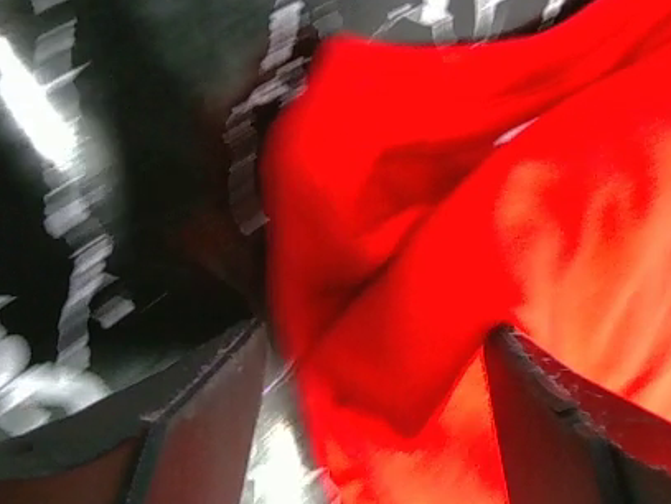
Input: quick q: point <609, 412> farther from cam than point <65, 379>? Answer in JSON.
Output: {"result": false}
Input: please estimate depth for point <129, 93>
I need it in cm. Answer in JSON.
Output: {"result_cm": 11.8}
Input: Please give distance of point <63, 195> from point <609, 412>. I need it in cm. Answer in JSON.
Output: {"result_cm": 9.8}
